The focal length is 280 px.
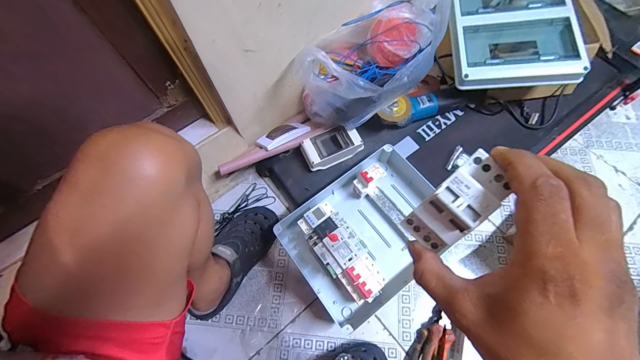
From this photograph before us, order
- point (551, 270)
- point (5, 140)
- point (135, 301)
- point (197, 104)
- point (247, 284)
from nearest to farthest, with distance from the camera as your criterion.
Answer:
1. point (551, 270)
2. point (135, 301)
3. point (5, 140)
4. point (197, 104)
5. point (247, 284)

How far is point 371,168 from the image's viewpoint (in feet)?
2.084

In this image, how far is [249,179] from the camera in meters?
0.810

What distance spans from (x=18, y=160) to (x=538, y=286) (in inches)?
29.45

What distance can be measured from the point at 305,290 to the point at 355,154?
14.80 inches

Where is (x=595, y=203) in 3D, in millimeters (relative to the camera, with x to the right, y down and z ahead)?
(156, 14, 156)

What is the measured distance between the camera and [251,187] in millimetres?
792

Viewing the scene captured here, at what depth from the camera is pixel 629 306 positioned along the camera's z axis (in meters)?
0.142

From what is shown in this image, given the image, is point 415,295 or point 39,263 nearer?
point 39,263

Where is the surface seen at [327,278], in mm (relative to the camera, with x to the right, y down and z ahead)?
(17, 225, 633)

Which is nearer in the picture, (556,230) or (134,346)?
(556,230)

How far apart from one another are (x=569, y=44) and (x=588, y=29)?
0.302 ft

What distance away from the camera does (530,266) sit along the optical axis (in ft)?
0.494

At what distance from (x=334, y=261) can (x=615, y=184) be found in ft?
2.834

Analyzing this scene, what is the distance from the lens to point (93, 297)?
28.8cm

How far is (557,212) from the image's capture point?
15.2 cm

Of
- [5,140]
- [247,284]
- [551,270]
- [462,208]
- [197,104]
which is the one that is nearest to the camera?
[551,270]

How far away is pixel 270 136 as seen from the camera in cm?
72.3

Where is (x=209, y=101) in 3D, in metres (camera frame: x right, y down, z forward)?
(-0.246, -0.176, 0.617)

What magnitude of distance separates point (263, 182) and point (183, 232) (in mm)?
480

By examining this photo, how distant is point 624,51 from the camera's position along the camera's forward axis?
2.630 feet

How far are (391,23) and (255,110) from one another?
0.374 metres

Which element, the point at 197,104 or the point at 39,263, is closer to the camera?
the point at 39,263
